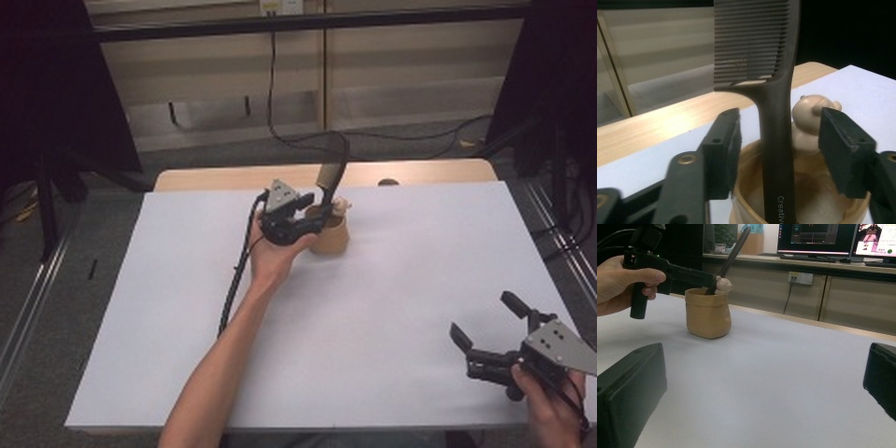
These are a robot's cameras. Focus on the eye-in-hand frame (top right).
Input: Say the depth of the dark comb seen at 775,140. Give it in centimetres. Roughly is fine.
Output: Estimated at 11 centimetres.
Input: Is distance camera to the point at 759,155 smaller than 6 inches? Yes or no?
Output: yes
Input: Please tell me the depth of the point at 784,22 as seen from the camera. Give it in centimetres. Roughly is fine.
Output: 9 centimetres from the camera.
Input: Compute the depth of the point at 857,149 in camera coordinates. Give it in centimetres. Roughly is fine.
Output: Close to 6 centimetres.
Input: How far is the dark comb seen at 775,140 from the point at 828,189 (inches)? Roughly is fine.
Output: The distance is about 2 inches.
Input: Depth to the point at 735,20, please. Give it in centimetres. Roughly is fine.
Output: Roughly 9 centimetres from the viewpoint.
